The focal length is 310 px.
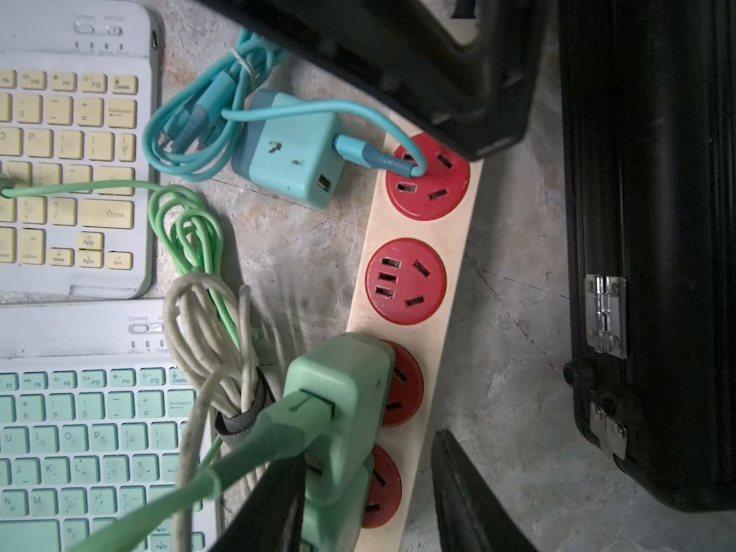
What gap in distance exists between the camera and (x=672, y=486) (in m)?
0.119

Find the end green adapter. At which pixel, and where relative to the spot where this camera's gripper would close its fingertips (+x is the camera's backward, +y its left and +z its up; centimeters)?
[339, 521], offset (-0.7, 0.8, -2.6)

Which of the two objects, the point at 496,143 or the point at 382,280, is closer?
the point at 496,143

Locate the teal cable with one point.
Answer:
(357, 149)

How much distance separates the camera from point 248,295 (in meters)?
0.157

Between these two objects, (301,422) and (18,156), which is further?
(18,156)

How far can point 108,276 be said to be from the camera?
17.0cm

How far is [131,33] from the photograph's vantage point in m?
0.165

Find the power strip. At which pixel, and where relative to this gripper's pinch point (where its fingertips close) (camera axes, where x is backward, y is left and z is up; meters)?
[419, 227], offset (-0.048, -0.025, 0.070)

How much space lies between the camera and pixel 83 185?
0.166m

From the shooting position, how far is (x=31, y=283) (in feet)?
0.559

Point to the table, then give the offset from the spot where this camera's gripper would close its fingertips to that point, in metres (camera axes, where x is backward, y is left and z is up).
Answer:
[295,247], offset (-0.079, 0.040, 0.065)

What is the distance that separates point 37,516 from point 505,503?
269mm

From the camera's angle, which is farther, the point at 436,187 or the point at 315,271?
the point at 315,271

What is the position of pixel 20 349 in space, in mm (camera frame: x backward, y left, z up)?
(-171, 196, -39)

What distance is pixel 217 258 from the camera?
0.167 metres

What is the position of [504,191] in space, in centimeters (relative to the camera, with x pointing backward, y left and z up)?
(-17.4, -7.6, 4.4)

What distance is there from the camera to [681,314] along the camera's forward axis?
4.56 inches

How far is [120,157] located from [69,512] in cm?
19.0

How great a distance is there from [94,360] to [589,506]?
29.5 centimetres

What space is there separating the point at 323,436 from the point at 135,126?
0.182 metres
